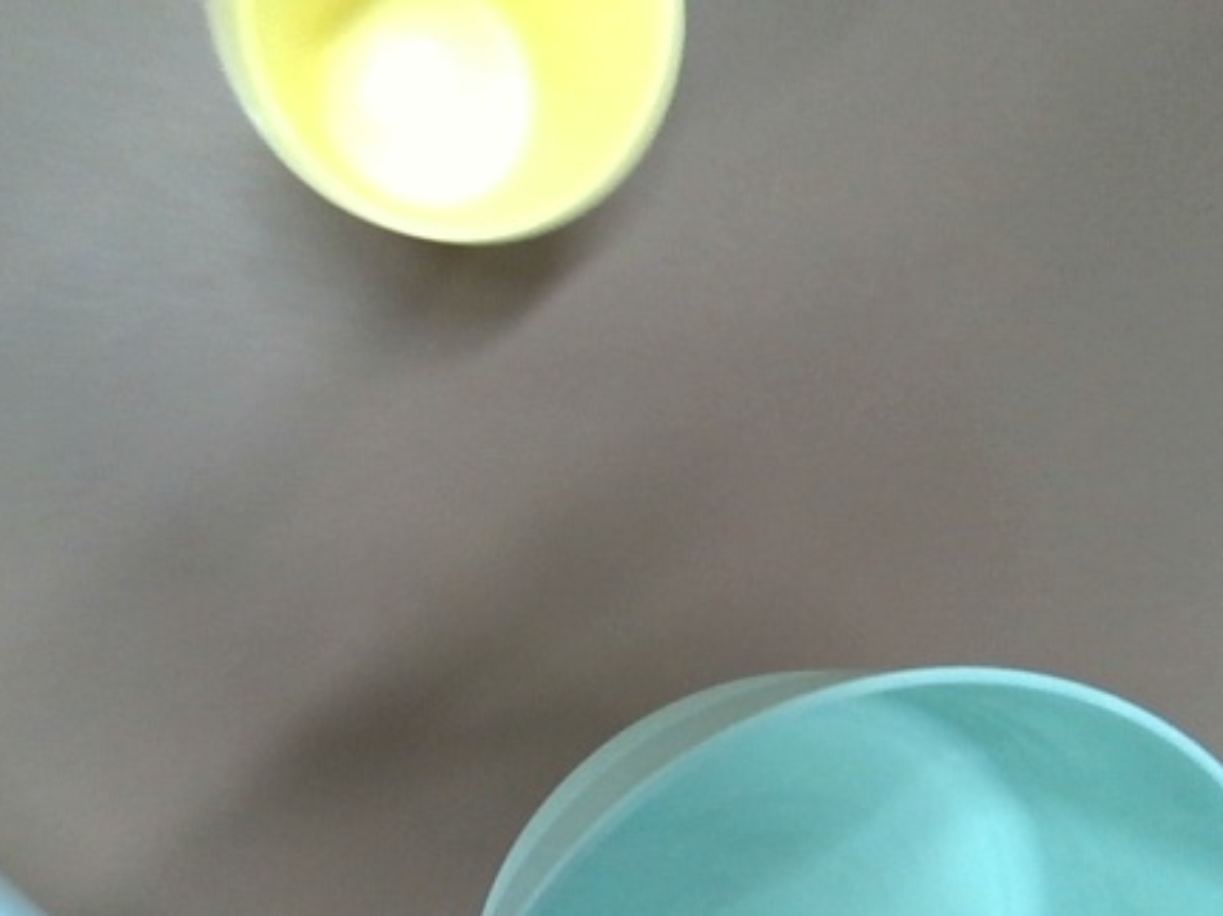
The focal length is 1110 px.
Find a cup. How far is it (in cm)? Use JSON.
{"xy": [445, 112], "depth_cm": 24.3}
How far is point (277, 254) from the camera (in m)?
0.26
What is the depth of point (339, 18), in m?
0.23
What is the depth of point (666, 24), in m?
0.20
